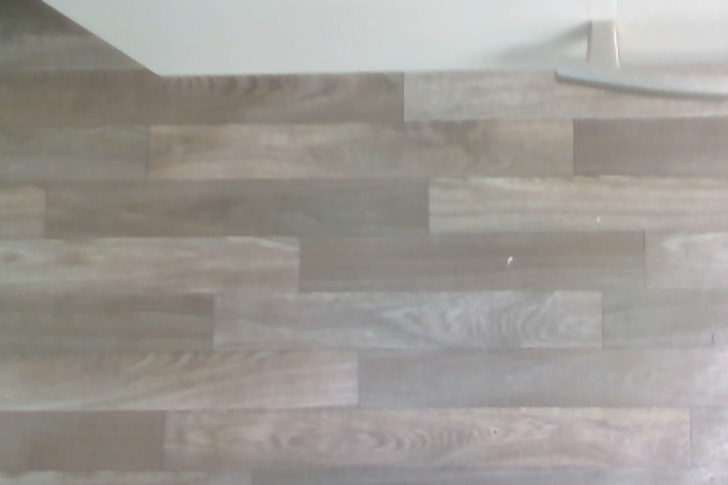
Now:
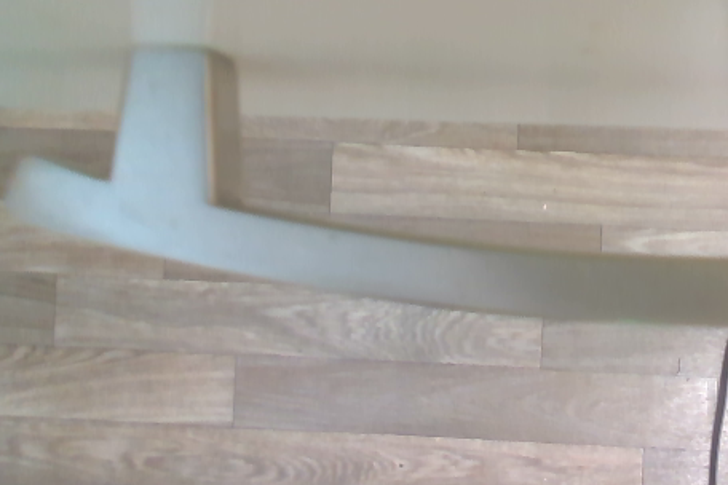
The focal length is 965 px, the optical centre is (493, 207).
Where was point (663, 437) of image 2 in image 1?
[704, 398]
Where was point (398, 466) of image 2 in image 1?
[493, 433]
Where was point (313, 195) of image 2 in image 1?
[415, 220]
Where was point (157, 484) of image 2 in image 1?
[299, 458]
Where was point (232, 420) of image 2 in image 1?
[358, 402]
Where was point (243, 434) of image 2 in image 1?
[367, 414]
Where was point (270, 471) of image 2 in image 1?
[390, 442]
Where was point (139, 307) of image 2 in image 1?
[280, 315]
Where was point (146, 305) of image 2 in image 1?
[285, 314]
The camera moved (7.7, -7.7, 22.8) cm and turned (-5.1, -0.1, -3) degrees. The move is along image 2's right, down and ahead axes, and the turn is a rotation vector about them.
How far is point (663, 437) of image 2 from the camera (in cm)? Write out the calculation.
Same point in image 1: (704, 398)
Lens distortion: small
Corrected for the turn = (704, 398) rotated by (5.1, 0.1, 3) degrees = (695, 321)
Disparity in y = 321 − 437 = -116 px
Pixels from centre = 321 − 207 = 114 px
Depth = (focal length × move down − pixels from centre × move ahead) ÷ disparity = (965 × (-7.7) − 114 × 22.8) ÷ (-116) = (-7430.5 − 2599.2) ÷ (-116) = -10029.7 ÷ (-116) = 86.5 cm
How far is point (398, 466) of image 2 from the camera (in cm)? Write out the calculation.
Same point in image 1: (493, 433)
Lens distortion: small
Corrected for the turn = (493, 433) rotated by (5.1, 0.1, 3) degrees = (485, 344)
Disparity in y = 344 − 466 = -122 px
Pixels from centre = 344 − 207 = 137 px
Depth = (focal length × move down − pixels from centre × move ahead) ÷ disparity = (965 × (-7.7) − 137 × 22.8) ÷ (-122) = (-7430.5 − 3123.6) ÷ (-122) = -10554.1 ÷ (-122) = 86.5 cm
